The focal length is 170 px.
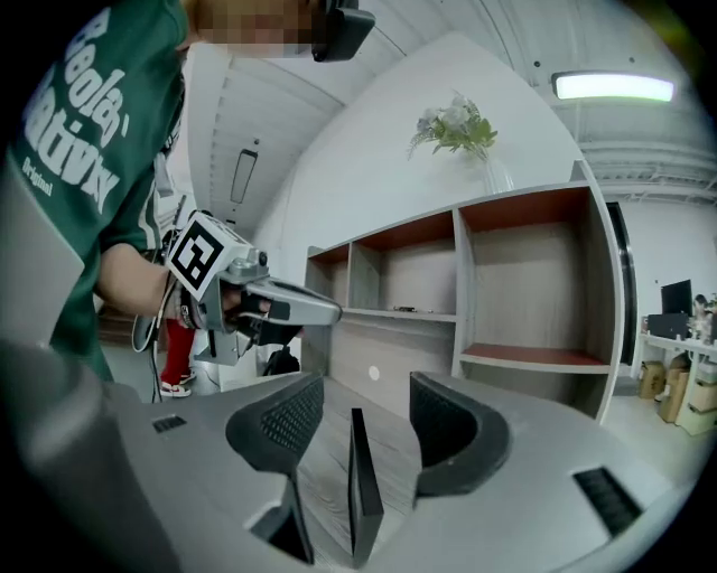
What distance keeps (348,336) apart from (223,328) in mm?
565

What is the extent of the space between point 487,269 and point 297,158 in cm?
256.4

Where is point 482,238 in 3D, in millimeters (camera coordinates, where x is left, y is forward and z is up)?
(-293, 351, 117)

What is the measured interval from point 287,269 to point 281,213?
100.8cm

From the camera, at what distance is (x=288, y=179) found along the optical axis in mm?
2110

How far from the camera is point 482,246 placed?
351mm

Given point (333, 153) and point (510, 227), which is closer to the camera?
point (510, 227)

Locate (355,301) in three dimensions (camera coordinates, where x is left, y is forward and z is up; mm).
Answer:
(16, 521, -44)

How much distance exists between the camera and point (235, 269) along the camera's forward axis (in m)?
0.153

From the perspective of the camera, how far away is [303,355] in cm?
72.0

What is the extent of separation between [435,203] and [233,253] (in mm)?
531

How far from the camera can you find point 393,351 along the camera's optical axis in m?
0.508

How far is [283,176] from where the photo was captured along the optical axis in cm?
219.0

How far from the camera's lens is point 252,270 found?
7.04 inches

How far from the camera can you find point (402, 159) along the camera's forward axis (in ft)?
1.909

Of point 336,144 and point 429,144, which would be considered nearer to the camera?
point 429,144

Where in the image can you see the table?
(319,448)
